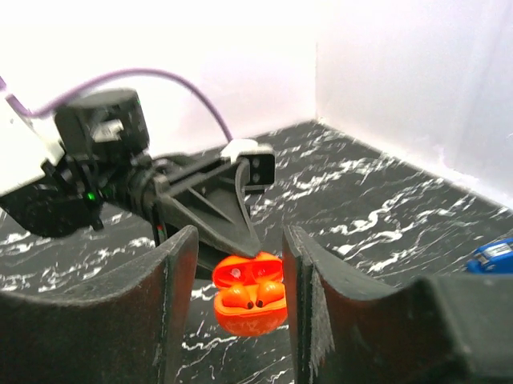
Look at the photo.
| Euclidean distance to the case from fingertips | 6.6 cm |
